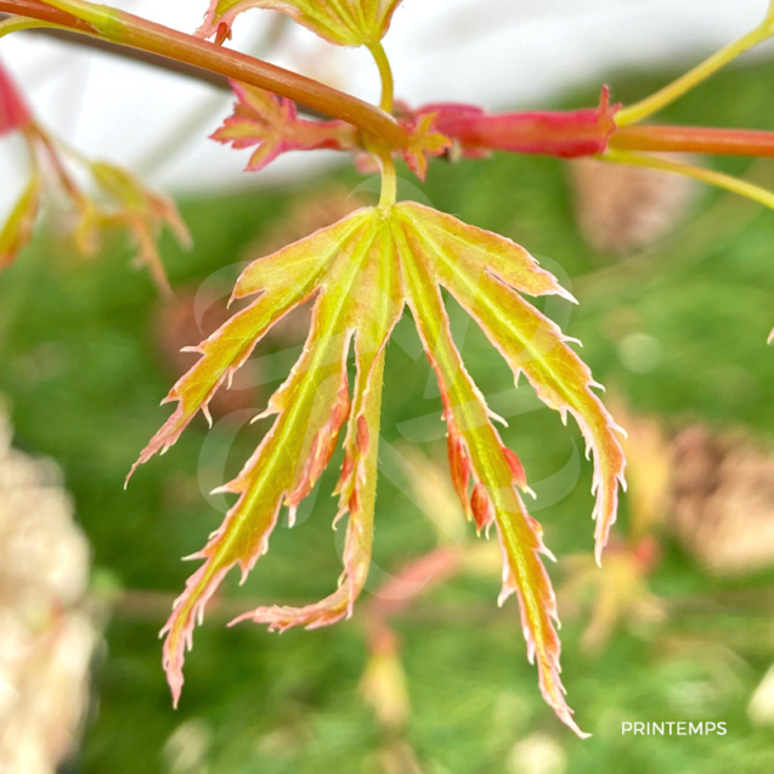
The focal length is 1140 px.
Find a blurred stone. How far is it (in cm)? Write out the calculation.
Pixel: (627, 203)
Edge pixels: (575, 202), (689, 205)
Size in the image = sqrt((689 - 575)^2 + (205 - 202)^2) = 114 px
Real size ≈ 2.3 cm
Distance from the camera = focal length * real size / size in the image = 1140 * 2.3 / 114 = 23.0 cm
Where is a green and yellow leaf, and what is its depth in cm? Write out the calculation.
Pixel: (323, 404)
Edge pixels: (178, 699), (476, 229)
Size in the image = sqrt((476 - 178)^2 + (699 - 229)^2) = 557 px
Real size ≈ 5.2 cm
Distance from the camera = focal length * real size / size in the image = 1140 * 5.2 / 557 = 10.6 cm
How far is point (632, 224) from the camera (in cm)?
23.0
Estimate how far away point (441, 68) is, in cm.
29.5
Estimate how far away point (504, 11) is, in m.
0.282
